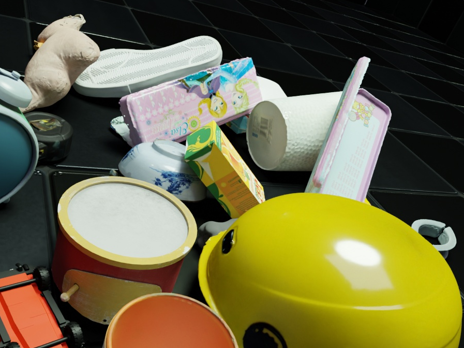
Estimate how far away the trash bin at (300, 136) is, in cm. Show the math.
Edges: (246, 131), (328, 131)
True size ≈ 12.9 cm
Size in pixels = 328 − 246 = 82 px
Focal length ≈ 470 px
Depth = focal length × true size / size in pixels = 470 × 12.9 / 82 = 73.9 cm
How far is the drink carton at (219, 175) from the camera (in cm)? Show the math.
Edges: (192, 132), (249, 209)
True size ≈ 11.5 cm
Size in pixels = √((249 − 192)² + (209 − 132)²) = 96 px
Depth = focal length × true size / size in pixels = 470 × 11.5 / 96 = 56.3 cm
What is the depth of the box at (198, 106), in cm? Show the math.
Edges: (127, 127), (259, 85)
True size ≈ 20.6 cm
Size in pixels = √((259 − 127)² + (127 − 85)²) = 139 px
Depth = focal length × true size / size in pixels = 470 × 20.6 / 139 = 69.7 cm
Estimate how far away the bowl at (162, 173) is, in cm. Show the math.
Edges: (120, 160), (206, 196)
True size ≈ 11.4 cm
Size in pixels = √((206 − 120)² + (196 − 160)²) = 93 px
Depth = focal length × true size / size in pixels = 470 × 11.4 / 93 = 57.6 cm
